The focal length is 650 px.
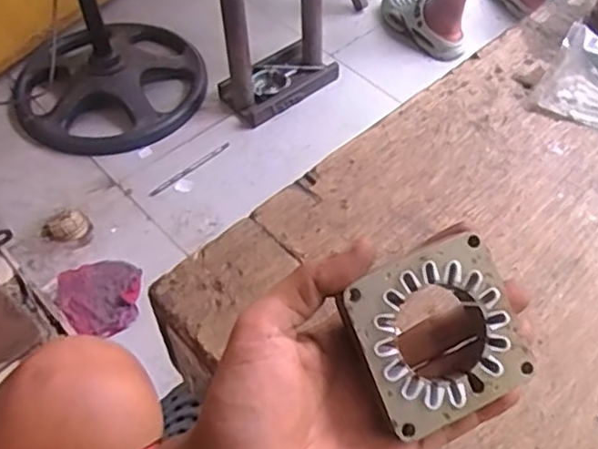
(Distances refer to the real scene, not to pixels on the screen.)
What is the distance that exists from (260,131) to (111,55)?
41.2cm

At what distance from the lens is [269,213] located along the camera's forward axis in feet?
1.623

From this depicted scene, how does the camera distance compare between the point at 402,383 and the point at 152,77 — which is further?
the point at 152,77

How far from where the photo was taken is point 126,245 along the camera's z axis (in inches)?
52.52

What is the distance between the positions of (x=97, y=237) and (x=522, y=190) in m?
1.012

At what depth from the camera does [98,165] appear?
1501 mm

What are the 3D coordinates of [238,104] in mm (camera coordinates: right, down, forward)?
(-139, -284, 1525)

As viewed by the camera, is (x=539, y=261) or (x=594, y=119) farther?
(x=594, y=119)

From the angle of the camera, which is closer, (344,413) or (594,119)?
(344,413)

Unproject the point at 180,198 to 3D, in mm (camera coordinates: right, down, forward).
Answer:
(-247, -57, 1406)

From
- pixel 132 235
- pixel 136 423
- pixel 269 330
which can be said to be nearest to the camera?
pixel 269 330

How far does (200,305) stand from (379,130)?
0.682 ft

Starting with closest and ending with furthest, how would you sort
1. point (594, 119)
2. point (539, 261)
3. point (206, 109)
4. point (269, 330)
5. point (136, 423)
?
point (269, 330) < point (136, 423) < point (539, 261) < point (594, 119) < point (206, 109)

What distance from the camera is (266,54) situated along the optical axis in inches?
62.96

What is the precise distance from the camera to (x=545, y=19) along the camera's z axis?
0.630 m

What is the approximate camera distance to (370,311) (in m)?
0.299

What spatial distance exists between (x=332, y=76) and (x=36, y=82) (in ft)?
2.356

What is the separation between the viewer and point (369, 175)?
1.690ft

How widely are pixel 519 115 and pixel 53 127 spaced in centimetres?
125.4

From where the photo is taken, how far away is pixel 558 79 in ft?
1.812

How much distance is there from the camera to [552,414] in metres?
0.397

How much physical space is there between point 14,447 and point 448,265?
0.248m

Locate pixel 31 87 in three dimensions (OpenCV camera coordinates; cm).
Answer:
(-64.0, -33.3, 160.4)
